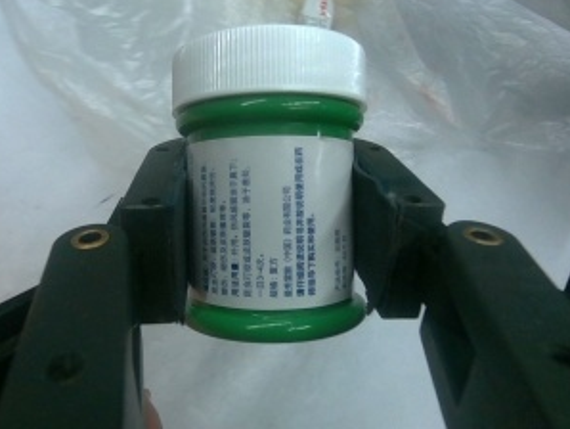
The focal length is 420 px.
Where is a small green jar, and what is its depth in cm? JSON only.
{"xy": [266, 79], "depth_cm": 8.4}
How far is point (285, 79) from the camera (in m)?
0.084
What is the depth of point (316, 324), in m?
0.084
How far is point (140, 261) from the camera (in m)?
0.079
